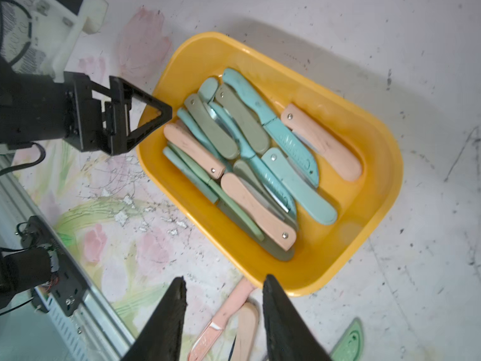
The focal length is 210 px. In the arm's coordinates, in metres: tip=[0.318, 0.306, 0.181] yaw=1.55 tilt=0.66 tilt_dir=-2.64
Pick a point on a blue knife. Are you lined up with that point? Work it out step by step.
Blue knife: at (278, 131)
Spot straight below the gripper: (268, 233)
Gap right in the image ≈ 0.010 m
Gap up in the image ≈ 0.104 m
Image right, in the arm's axes = (cos(yaw), sin(yaw)) = (cos(1.55), sin(1.55)) = (0.021, 1.000)
Image up, in the arm's axes = (-sin(yaw), cos(yaw)) = (-1.000, 0.021)
Move = gap right × image right + gap up × image up = 0.010 × (0.021, 1.000) + 0.104 × (-1.000, 0.021) = (-0.104, 0.012) m
Goal = tip + move = (0.318, 0.306) + (-0.104, 0.012) = (0.214, 0.318) m
Distance to move = √((-0.104)² + 0.012²) = 0.105 m
Lined up (within 0.02 m)? 0.105 ≥ 0.02, so no
